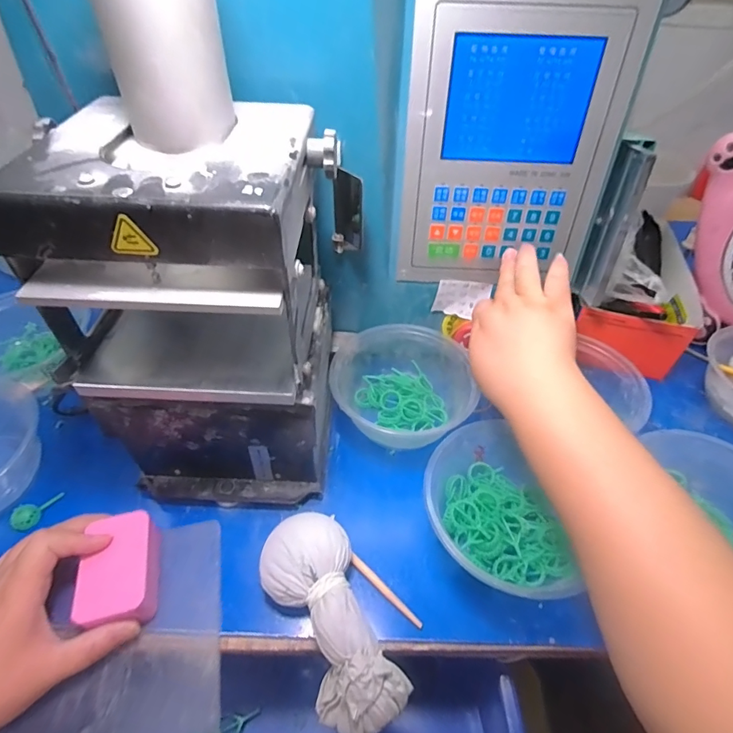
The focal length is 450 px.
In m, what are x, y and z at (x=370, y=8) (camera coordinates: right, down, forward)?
(0.002, -0.222, 0.276)

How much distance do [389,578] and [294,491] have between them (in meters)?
0.10

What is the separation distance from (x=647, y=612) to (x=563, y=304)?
19.7 centimetres

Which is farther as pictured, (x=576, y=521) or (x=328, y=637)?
(x=328, y=637)

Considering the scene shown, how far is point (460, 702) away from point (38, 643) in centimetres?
33.6

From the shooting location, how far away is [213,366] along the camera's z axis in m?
0.29

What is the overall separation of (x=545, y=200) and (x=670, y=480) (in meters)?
0.24

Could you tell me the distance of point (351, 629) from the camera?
287 mm

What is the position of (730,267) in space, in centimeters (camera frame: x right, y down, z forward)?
(38.3, -10.4, 46.9)

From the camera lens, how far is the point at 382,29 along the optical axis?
0.949ft

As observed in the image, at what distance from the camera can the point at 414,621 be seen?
0.32 m

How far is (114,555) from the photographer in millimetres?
314

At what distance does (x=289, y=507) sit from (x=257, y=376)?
146 millimetres

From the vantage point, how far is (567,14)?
30.3 cm

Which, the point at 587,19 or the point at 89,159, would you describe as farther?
the point at 587,19

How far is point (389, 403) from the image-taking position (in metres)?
0.45

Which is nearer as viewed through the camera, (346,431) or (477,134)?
(477,134)

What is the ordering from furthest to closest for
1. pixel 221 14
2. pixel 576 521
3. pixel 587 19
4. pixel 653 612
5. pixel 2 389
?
pixel 2 389 → pixel 587 19 → pixel 221 14 → pixel 576 521 → pixel 653 612

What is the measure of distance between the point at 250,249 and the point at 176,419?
0.16m

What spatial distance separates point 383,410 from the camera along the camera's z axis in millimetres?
437

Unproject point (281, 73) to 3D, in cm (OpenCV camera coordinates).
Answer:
(-5.8, -19.8, 30.2)

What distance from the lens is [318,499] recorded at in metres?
0.39

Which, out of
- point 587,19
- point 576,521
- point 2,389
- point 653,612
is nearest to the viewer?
point 653,612
